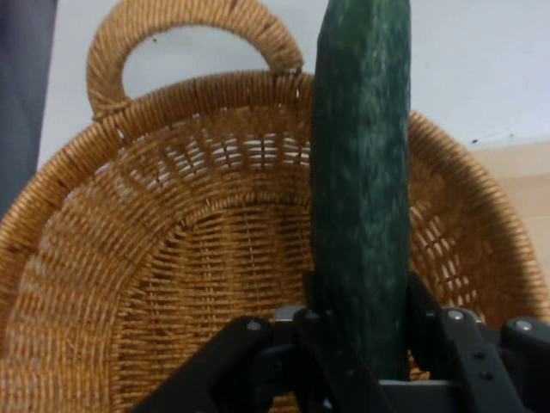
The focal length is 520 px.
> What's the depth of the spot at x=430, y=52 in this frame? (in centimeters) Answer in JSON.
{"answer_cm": 34.4}
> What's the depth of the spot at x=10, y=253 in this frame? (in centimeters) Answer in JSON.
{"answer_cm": 27.9}
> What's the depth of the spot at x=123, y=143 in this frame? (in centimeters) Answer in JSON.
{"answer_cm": 30.1}
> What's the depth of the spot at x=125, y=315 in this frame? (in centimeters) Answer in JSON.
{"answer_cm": 31.3}
